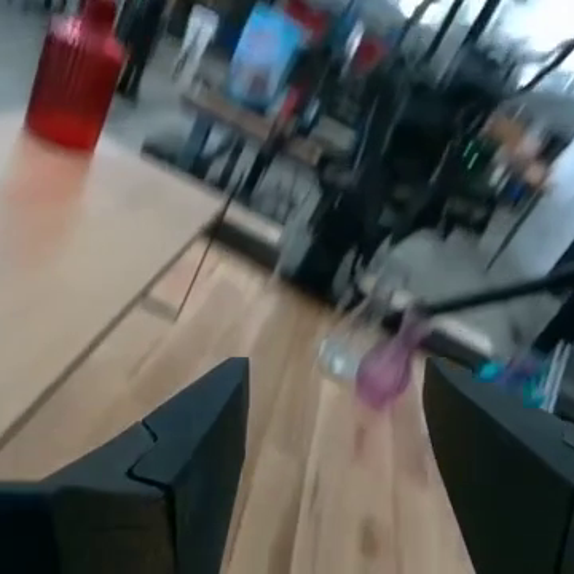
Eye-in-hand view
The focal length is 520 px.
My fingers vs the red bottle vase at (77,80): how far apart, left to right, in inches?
7.2 in left
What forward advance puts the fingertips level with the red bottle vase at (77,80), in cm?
~33.5 cm
